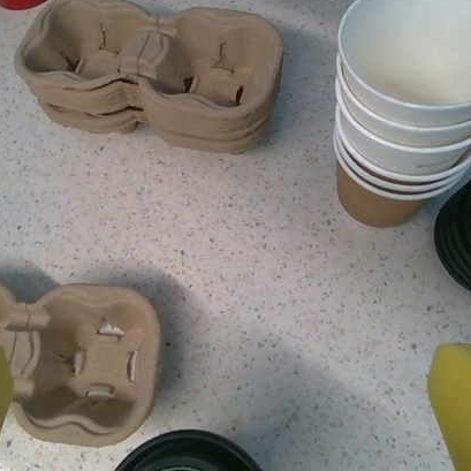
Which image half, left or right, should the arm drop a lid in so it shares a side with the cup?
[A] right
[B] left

[A]

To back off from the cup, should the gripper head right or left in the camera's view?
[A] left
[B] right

[A]

